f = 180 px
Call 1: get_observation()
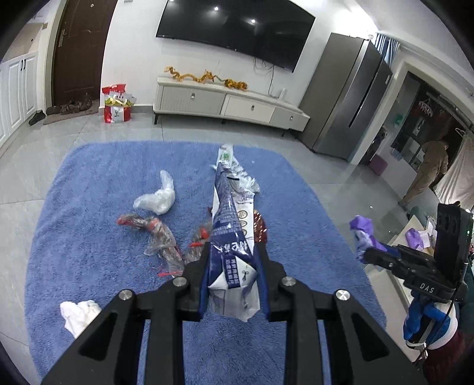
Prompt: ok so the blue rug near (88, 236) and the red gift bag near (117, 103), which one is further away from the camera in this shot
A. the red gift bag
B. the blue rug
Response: A.

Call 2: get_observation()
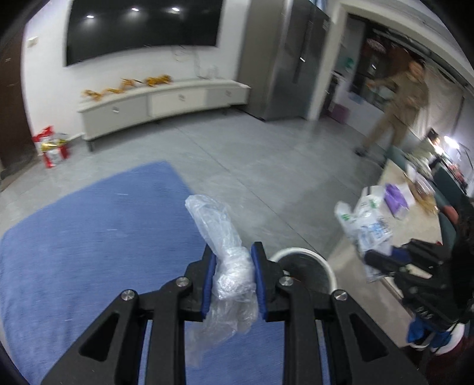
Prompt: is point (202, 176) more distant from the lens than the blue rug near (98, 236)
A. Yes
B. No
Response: A.

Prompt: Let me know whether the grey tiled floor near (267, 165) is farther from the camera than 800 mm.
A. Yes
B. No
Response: A.

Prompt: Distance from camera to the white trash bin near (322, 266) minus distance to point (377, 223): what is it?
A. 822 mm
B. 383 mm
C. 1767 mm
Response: B.

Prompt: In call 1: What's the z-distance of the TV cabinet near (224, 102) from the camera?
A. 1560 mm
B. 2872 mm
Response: A.

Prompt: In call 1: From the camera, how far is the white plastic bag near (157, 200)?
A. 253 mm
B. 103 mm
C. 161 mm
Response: A.

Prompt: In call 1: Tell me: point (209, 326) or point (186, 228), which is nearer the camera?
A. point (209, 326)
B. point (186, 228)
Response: A.

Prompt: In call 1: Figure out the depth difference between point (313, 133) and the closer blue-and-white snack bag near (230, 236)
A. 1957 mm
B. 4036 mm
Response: A.

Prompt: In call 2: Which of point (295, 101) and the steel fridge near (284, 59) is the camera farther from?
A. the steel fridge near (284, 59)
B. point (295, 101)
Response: B.

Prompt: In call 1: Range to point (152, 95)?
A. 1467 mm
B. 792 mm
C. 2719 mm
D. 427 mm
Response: A.

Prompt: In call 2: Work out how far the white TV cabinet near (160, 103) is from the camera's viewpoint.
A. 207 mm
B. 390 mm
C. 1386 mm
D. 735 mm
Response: C.

